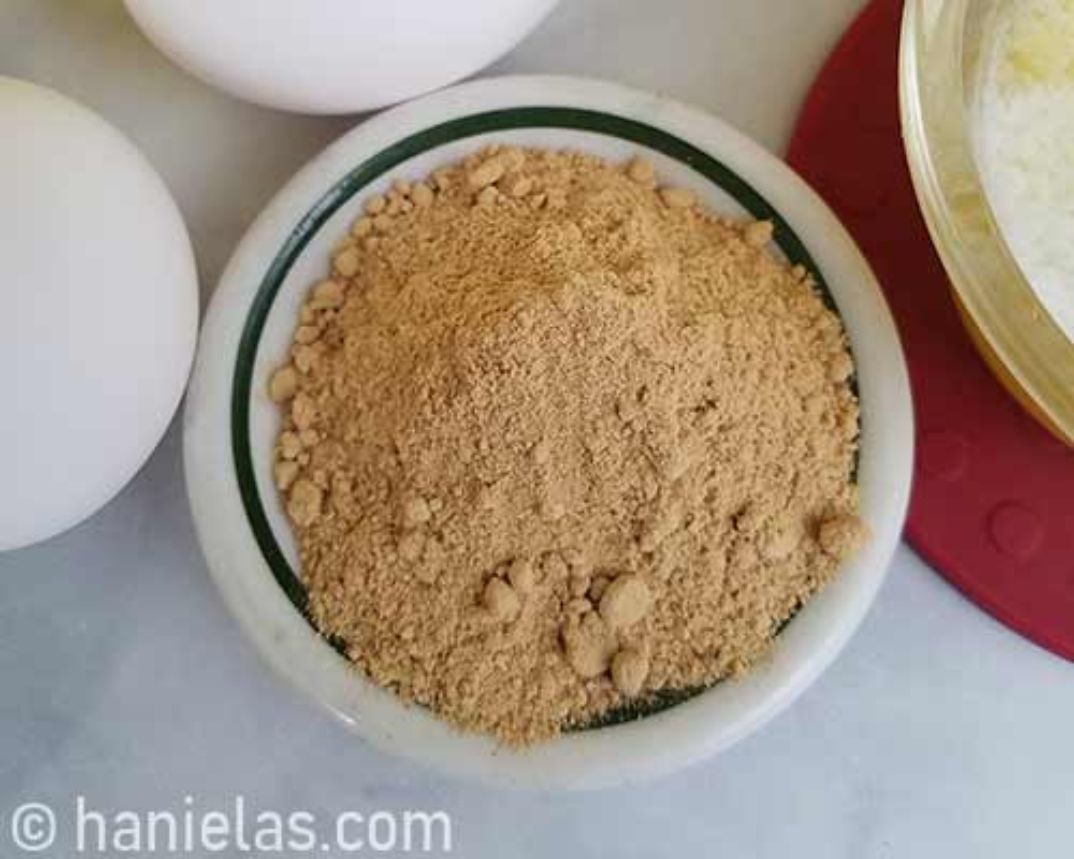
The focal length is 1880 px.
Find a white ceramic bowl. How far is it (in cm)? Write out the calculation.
Pixel: (308, 252)
Opposite edges: (192, 394), (907, 439)
Apparent size = sqrt((907 - 192)^2 + (439 - 394)^2) = 716 px
Physical size ≈ 8.5 cm
Distance from the camera = focal length * physical size / apparent size = 1880 * 8.5 / 716 = 22.3 cm
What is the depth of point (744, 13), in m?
0.244
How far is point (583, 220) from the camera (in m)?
0.218
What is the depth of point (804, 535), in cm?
21.6
